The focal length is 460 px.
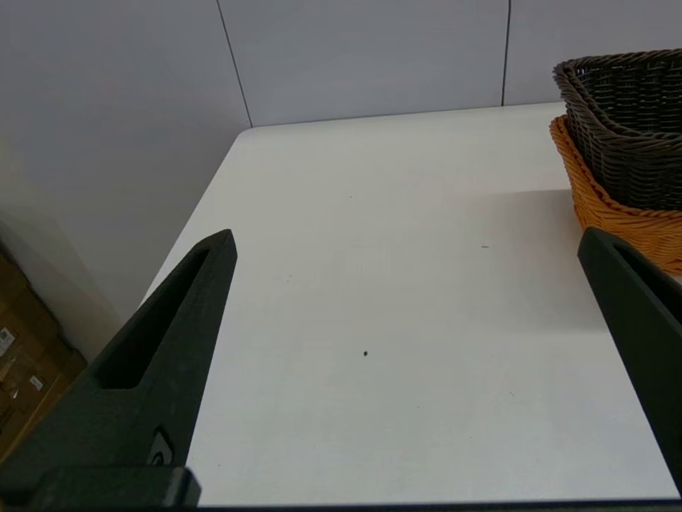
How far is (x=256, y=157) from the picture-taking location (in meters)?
0.664

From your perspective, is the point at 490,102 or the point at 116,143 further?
the point at 116,143

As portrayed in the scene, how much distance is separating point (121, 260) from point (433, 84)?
0.704 metres

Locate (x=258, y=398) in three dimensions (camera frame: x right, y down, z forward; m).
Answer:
(-0.061, 0.107, 0.348)

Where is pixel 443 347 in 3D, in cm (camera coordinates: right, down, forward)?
(8.2, 7.3, 35.9)

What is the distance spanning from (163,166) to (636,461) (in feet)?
2.574

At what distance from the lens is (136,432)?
0.070 meters

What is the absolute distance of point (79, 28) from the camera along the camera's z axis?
67.7cm

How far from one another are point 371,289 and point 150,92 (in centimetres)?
52.5

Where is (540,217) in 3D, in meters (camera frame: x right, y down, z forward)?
(0.212, -0.041, 0.470)

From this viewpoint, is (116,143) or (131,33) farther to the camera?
(116,143)

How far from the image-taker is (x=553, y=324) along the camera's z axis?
1.180 ft

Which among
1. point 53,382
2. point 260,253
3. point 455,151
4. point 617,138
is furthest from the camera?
point 53,382

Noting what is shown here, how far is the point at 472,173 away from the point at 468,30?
22.9 centimetres

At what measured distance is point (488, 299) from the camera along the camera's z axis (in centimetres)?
39.1

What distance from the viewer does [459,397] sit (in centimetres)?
32.3

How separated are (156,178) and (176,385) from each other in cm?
82.0

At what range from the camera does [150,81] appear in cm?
71.9

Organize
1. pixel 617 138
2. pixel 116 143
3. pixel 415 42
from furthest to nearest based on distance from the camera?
1. pixel 116 143
2. pixel 415 42
3. pixel 617 138

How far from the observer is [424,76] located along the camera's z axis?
0.677 m

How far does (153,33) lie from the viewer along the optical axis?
0.672 metres

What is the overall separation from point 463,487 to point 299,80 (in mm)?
602

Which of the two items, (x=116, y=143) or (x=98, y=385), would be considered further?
(x=116, y=143)
